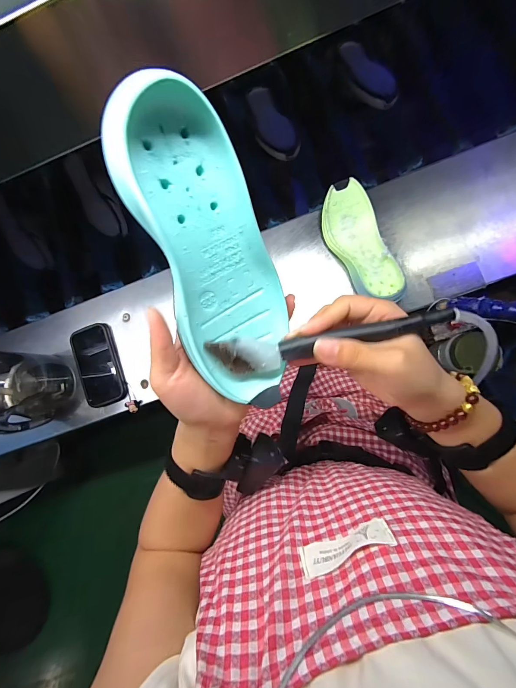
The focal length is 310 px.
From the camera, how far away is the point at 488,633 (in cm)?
15.5

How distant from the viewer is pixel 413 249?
55.6 centimetres

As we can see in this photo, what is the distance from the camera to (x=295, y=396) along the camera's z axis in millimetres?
484

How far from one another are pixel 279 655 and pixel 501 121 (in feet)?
2.945

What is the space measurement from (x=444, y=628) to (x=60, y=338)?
0.704m

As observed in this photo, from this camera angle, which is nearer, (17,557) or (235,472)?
(235,472)

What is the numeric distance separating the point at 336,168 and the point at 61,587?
215.9 centimetres

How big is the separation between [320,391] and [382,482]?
259 mm

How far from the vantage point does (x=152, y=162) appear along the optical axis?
0.577 feet

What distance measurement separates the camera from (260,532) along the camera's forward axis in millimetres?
258

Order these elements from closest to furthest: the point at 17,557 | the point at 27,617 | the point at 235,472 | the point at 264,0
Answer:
the point at 235,472, the point at 264,0, the point at 17,557, the point at 27,617

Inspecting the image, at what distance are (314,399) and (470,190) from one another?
0.463m

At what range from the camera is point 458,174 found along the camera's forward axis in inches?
21.75

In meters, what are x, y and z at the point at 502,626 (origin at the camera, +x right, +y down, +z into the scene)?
(0.121, 0.140, 0.155)

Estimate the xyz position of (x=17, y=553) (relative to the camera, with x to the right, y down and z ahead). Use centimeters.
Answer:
(-113.2, 98.6, 143.4)

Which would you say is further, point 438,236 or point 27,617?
point 27,617

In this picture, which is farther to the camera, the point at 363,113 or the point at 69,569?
the point at 69,569

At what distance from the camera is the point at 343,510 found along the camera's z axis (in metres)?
0.256

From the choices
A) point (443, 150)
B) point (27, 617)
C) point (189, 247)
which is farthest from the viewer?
point (27, 617)

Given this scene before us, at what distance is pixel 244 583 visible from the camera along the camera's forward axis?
213mm

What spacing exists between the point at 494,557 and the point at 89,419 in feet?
2.070

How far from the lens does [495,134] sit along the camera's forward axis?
1.996ft

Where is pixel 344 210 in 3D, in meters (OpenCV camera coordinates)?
(0.153, -0.235, 0.543)
